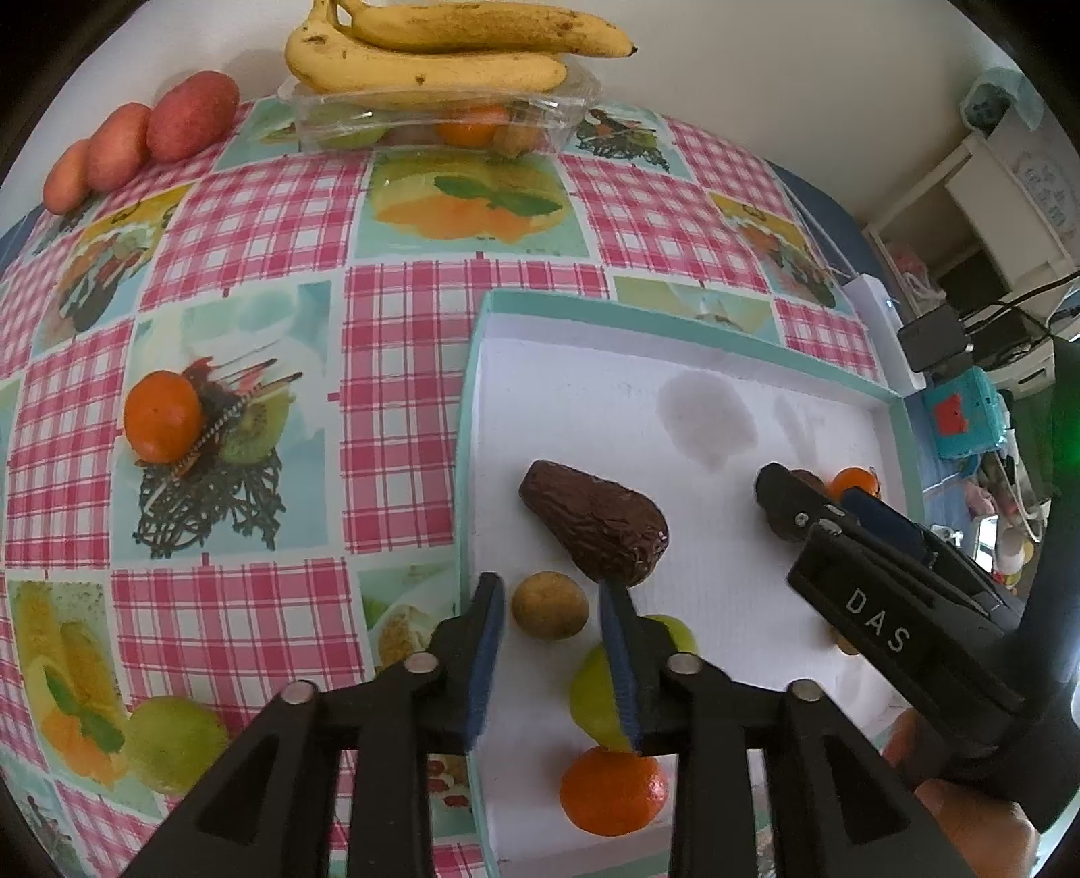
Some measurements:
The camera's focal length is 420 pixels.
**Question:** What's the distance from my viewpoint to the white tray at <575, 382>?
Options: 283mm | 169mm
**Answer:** 169mm

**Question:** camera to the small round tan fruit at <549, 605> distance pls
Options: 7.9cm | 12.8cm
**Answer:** 12.8cm

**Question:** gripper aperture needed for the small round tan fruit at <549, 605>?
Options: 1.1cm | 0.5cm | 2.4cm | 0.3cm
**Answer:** 2.4cm

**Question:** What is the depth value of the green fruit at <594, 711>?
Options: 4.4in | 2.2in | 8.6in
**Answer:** 4.4in

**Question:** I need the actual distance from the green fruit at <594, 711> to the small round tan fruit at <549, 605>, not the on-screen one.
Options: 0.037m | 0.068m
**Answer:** 0.037m

